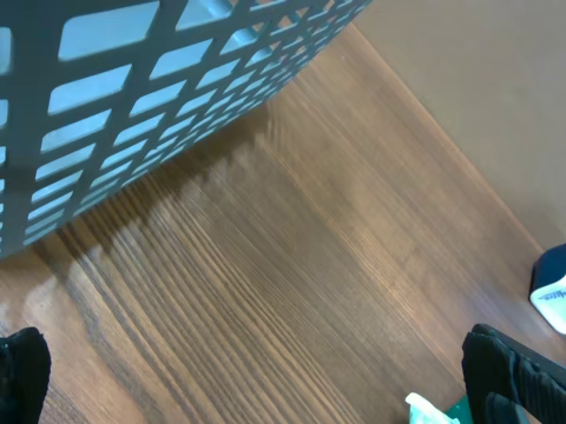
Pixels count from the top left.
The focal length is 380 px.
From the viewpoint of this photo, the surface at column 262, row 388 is 291 mm away.
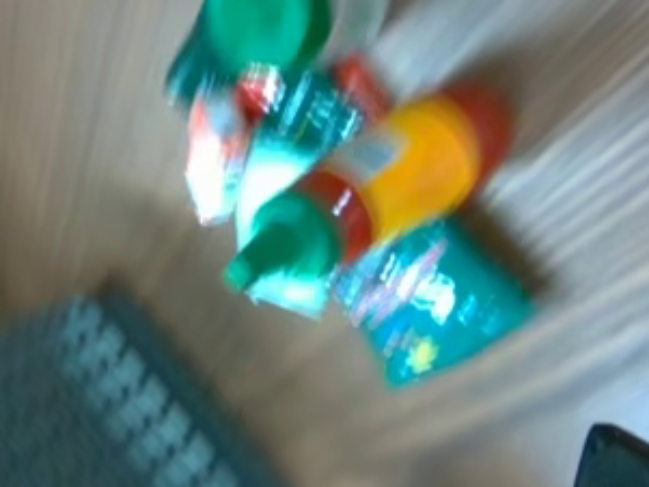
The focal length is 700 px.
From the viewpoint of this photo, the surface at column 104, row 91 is 612 mm away.
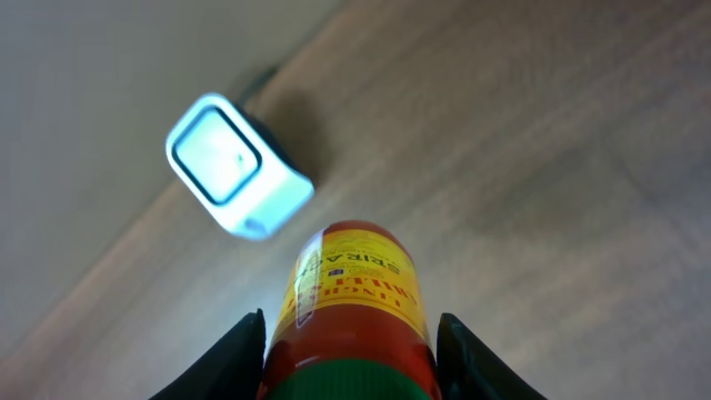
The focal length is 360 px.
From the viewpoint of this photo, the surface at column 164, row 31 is 330 mm away.
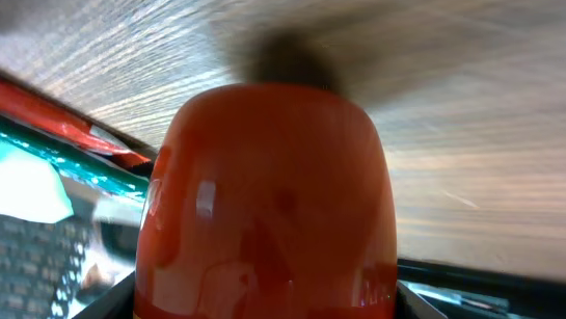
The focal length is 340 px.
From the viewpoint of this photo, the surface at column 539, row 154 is 101 mm away.
